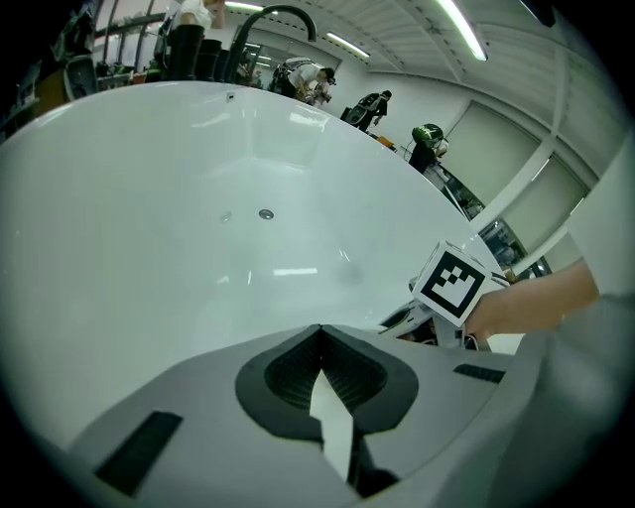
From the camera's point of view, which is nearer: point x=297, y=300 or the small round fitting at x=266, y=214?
point x=297, y=300
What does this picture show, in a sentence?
It shows a gripper's view of a big, shiny white tub-like basin, with a hand holding a marker-covered device at the right and people working in the background.
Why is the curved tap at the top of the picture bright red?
It isn't red; it's black.
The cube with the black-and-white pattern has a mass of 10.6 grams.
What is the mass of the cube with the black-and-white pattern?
The patterned cube has a mass of 10.6 grams.
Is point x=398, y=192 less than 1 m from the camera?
Yep.
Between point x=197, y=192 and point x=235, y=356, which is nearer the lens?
point x=235, y=356
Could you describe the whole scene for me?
A wide fisheye view looks over a large, glossy white basin that resembles a bathtub, with a grey and black gripper in the foreground. On the right, a hand holds a device with a black-and-white marker cube on it. Several people are in the bright room beyond the rim, under long ceiling lights.
